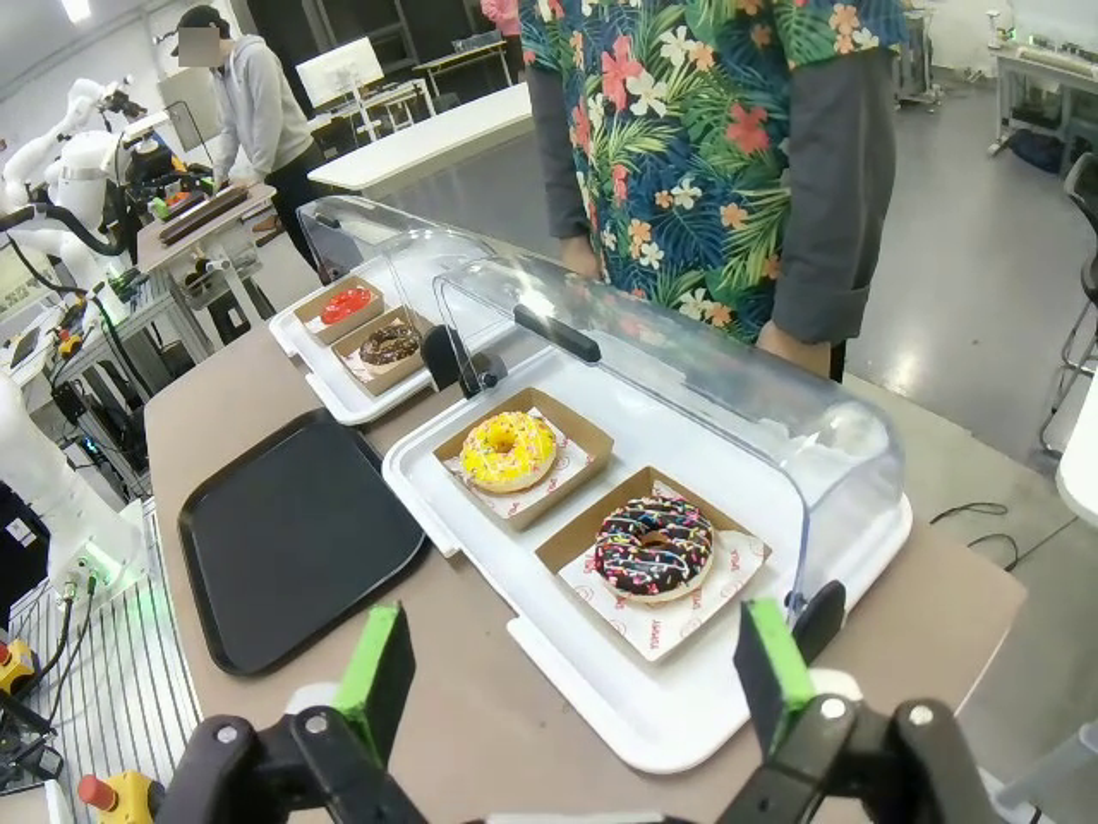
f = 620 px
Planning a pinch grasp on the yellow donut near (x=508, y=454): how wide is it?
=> 93 mm
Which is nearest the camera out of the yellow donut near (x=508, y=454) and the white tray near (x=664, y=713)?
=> The white tray
